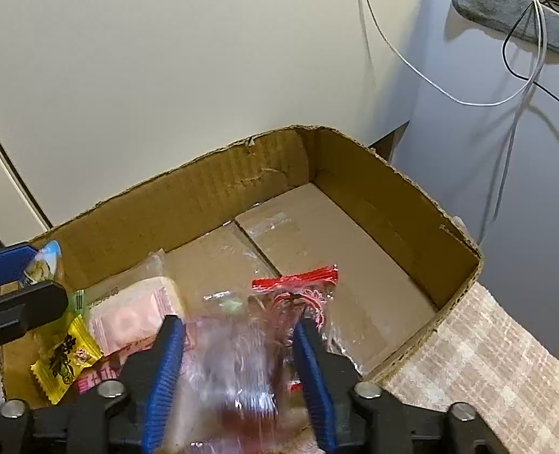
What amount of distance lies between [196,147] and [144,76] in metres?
0.094

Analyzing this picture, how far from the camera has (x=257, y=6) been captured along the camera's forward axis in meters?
0.255

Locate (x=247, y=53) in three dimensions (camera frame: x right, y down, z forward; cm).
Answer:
(-2.5, -16.2, 28.2)

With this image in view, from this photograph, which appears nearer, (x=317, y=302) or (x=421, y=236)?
(x=317, y=302)

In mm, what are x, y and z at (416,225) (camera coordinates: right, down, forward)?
(91, -2, 208)

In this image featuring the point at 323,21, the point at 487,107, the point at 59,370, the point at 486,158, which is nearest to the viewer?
the point at 59,370

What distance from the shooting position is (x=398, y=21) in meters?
0.408

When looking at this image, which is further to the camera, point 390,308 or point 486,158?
point 486,158

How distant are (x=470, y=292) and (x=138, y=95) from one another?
0.974 feet

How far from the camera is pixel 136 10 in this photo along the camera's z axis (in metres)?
0.187

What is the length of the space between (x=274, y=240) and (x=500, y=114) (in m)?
0.488

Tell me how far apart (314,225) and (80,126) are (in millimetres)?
195

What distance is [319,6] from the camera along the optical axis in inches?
11.85

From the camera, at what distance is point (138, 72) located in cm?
22.0

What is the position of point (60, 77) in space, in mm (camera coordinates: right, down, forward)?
(-147, -107, 177)

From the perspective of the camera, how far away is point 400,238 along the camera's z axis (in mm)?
226

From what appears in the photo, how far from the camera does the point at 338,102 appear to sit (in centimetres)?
42.4

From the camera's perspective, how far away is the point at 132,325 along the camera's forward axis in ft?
0.501

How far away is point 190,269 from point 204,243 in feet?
0.080

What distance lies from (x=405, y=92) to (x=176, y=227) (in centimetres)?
49.4

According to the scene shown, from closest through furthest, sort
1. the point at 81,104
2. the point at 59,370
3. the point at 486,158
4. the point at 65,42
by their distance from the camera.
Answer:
the point at 59,370
the point at 65,42
the point at 81,104
the point at 486,158

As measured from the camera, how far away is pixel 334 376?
0.084 meters

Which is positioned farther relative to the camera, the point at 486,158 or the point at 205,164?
the point at 486,158
